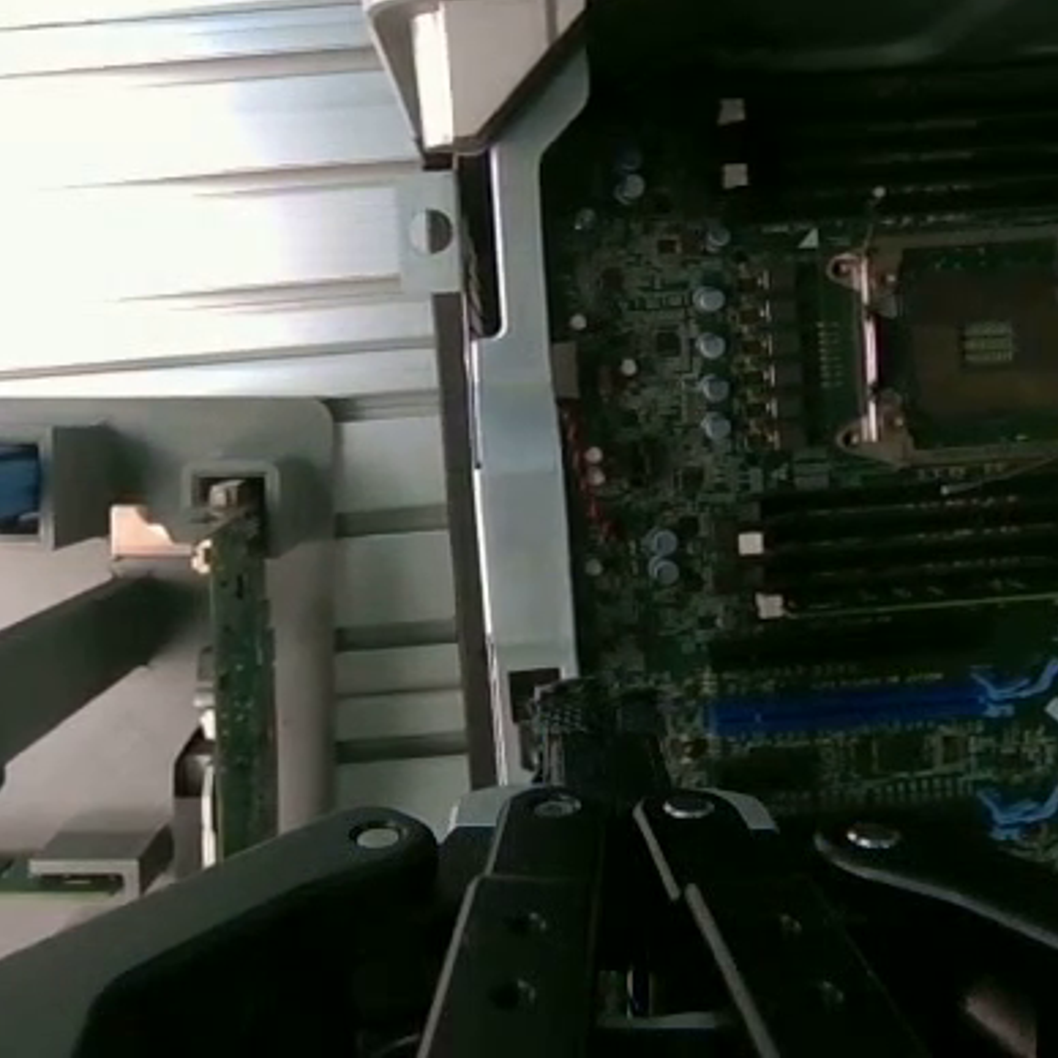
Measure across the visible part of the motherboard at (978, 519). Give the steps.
True size ≈ 24.8 cm
Edge pixels: (976, 74), (981, 823)
Apparent size = √((981 - 976)² + (823 - 74)²) = 749 px
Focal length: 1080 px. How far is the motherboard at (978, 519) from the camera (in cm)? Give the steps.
Distance from the camera = focal length · true size / apparent size = 1080 · 24.8 / 749 = 35.8 cm
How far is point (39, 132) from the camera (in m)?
0.366
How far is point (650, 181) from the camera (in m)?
0.348
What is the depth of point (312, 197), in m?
0.368
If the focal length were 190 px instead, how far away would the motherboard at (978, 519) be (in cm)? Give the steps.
Distance from the camera = focal length · true size / apparent size = 190 · 24.8 / 749 = 6.3 cm
